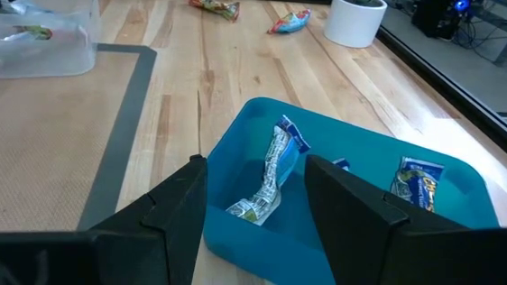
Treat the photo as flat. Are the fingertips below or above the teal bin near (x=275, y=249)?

The fingertips appear above the teal bin near (x=275, y=249) in the photo.

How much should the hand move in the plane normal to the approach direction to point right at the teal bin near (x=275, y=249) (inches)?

Move 0.6 inches right and 3.0 inches down.

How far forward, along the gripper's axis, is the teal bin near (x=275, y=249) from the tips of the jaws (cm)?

About 4.1 centimetres, forward only.

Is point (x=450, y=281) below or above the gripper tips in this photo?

Point (x=450, y=281) appears below the gripper tips in the photo.

